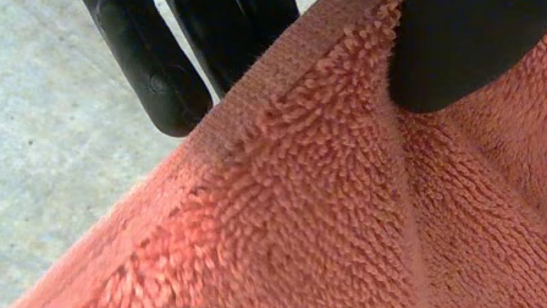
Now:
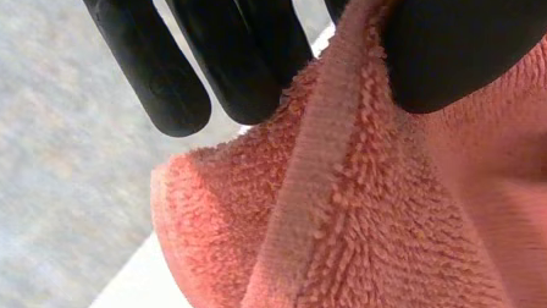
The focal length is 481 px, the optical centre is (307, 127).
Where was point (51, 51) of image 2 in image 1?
[38, 227]
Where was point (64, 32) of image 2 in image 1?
[49, 207]
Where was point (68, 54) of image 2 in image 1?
[54, 227]
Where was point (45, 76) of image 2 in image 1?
[32, 252]
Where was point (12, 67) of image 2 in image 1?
out of view
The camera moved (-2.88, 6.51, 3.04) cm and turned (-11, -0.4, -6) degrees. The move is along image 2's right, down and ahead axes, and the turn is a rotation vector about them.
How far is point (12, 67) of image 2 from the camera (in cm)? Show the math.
In image 1: out of view, so can't triangulate
Depth ≈ 55.4 cm
